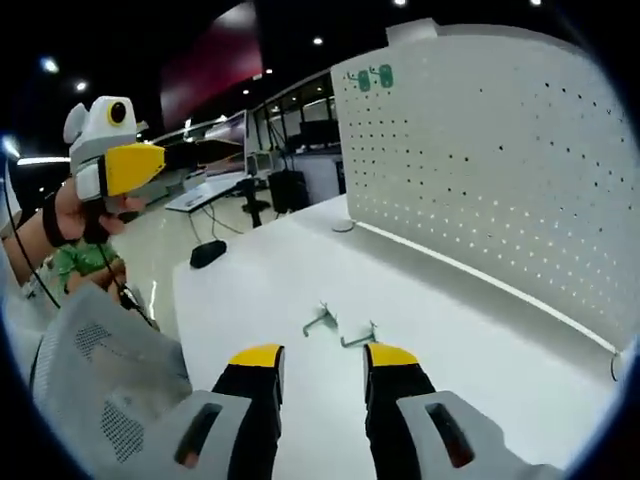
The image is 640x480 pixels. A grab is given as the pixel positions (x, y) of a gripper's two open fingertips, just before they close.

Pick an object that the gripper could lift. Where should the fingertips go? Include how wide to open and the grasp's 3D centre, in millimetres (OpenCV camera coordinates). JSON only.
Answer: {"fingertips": [[314, 330], [332, 303]], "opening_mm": 51, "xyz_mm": [1, 90, 263]}

